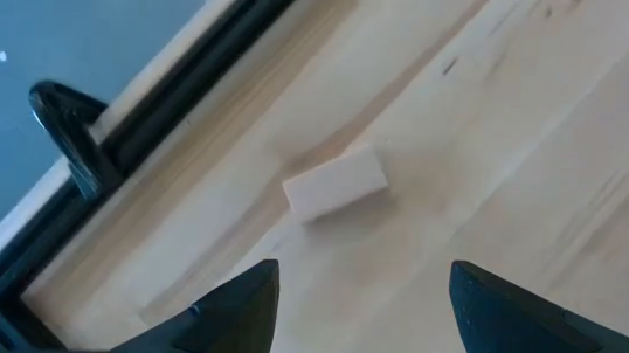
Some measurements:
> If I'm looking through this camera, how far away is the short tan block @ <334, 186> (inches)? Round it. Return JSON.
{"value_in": 9}
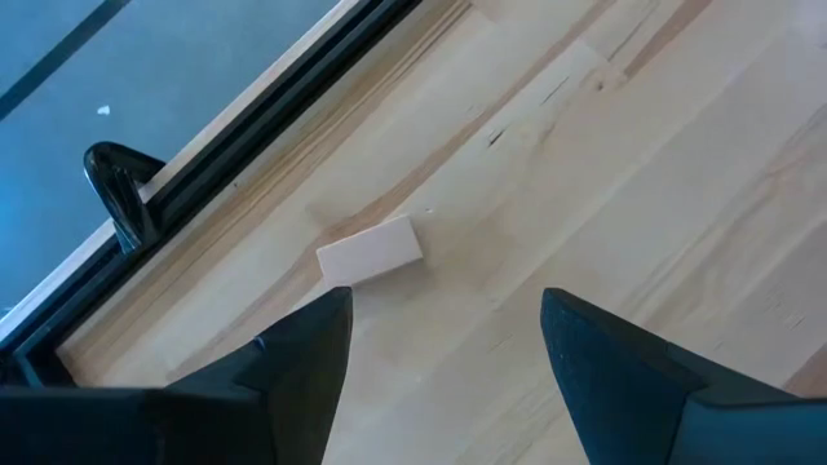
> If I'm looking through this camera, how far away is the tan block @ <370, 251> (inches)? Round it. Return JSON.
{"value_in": 10}
